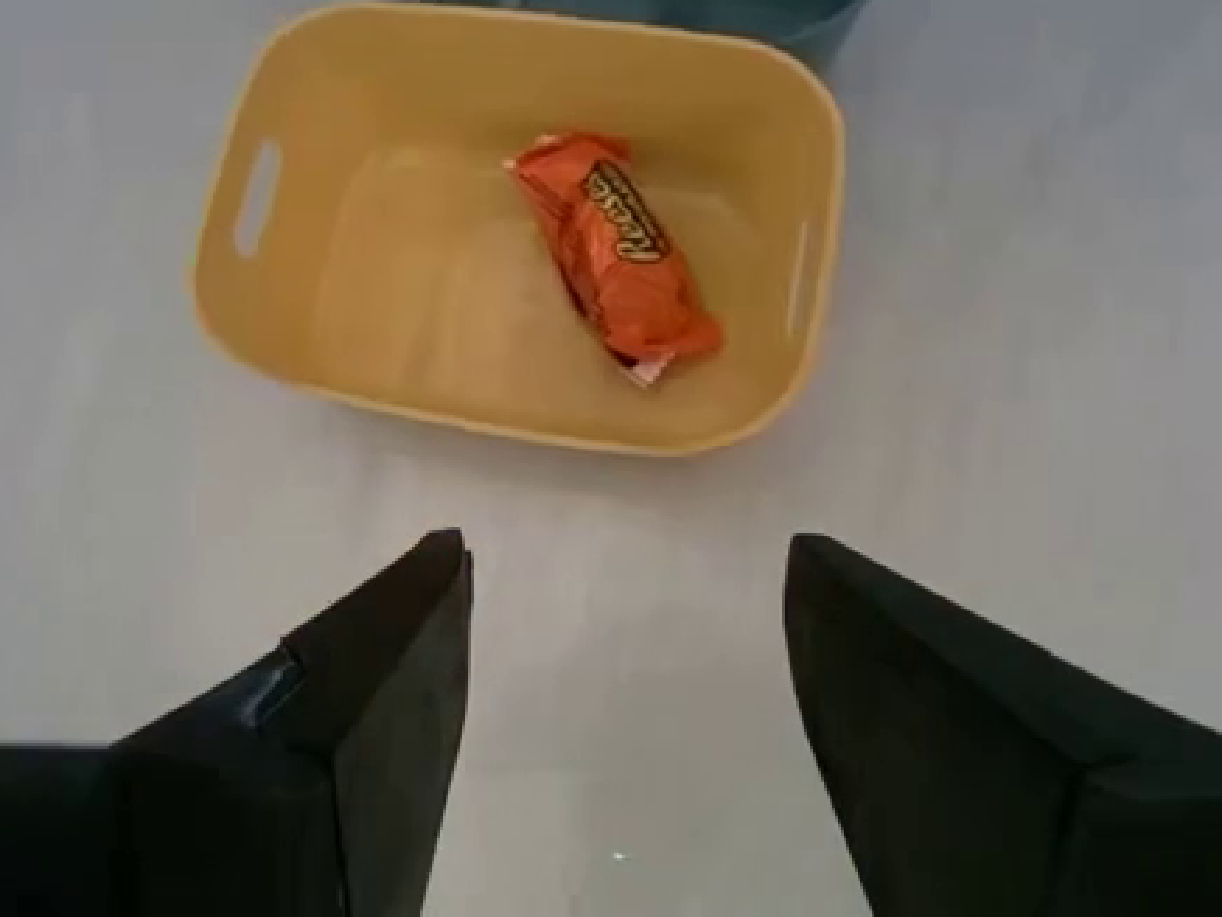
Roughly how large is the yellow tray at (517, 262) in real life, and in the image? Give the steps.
Physical size ≈ 15.6 cm
Edge pixels: (215, 183), (834, 267)
Size in the image = √((834 - 215)² + (267 - 183)²) = 625 px
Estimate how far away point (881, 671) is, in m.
0.080
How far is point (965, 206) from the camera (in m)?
0.268
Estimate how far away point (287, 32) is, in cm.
24.0
